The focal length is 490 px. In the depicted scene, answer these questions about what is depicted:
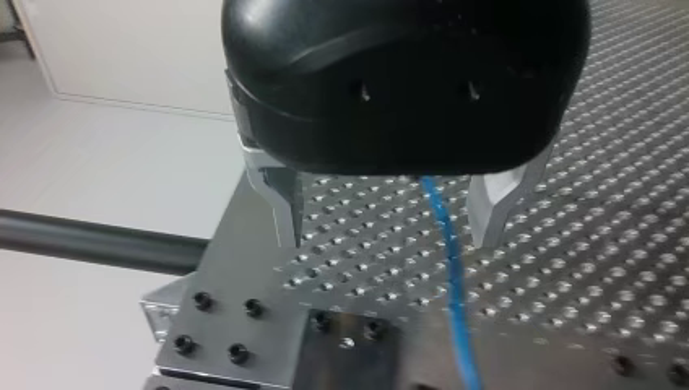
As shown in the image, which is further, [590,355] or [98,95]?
[98,95]

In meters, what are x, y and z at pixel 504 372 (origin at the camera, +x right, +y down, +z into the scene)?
(0.086, 0.092, 0.275)

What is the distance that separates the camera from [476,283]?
1.051ft

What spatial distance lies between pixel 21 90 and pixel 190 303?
1.745m

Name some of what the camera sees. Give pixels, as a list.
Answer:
- blue cable (452, 268)

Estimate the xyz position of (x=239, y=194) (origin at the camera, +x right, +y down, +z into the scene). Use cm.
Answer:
(-8.1, -0.9, 36.9)

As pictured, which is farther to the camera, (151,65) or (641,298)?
(151,65)

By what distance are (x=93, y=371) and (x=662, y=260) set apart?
1038 millimetres

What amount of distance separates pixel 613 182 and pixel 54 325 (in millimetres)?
1124

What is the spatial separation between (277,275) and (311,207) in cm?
6.7

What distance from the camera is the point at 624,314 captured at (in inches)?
12.17

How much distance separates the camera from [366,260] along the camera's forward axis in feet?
1.079

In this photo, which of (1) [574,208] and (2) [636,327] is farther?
(1) [574,208]

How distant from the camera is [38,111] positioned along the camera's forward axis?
157.7 cm

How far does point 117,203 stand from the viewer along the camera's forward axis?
130.6 centimetres

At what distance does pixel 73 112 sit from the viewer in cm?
158.1

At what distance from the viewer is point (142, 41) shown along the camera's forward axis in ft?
4.764

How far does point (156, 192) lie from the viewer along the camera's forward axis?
1.345m
